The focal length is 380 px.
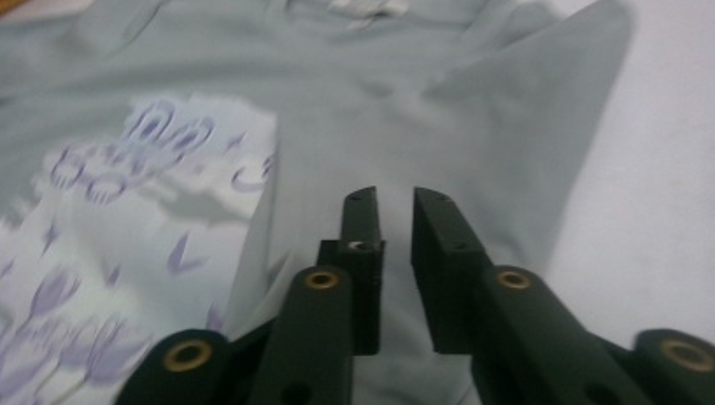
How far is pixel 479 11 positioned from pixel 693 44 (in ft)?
0.37

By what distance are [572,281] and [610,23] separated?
107 millimetres

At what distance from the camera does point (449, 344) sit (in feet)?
0.26

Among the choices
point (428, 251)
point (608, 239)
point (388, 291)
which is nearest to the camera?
point (428, 251)

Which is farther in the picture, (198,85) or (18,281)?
(198,85)

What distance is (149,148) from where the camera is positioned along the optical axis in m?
0.21

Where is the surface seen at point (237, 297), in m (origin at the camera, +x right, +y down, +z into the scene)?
(-0.040, 0.031, 0.126)

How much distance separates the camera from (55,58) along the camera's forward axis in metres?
0.28

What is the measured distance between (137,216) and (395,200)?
114 mm

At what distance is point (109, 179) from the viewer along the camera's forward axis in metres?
0.19

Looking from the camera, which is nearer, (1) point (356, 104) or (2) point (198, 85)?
(1) point (356, 104)

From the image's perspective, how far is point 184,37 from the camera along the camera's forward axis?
27.3 cm

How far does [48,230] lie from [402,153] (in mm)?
171

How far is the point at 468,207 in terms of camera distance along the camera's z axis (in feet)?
0.48

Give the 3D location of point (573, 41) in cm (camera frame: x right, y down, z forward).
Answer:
(8.9, -6.7, 15.5)

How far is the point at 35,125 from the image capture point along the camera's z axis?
0.23 m

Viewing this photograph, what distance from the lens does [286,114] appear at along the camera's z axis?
0.21 meters

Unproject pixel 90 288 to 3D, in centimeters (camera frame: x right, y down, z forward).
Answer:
(-11.4, 3.7, 16.2)

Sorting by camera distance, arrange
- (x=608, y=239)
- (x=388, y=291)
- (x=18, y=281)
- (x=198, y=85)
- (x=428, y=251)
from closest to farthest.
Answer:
1. (x=428, y=251)
2. (x=388, y=291)
3. (x=608, y=239)
4. (x=18, y=281)
5. (x=198, y=85)

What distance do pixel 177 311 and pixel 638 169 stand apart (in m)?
0.20

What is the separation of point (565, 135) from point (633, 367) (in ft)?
0.34

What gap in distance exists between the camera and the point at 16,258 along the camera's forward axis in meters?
0.17
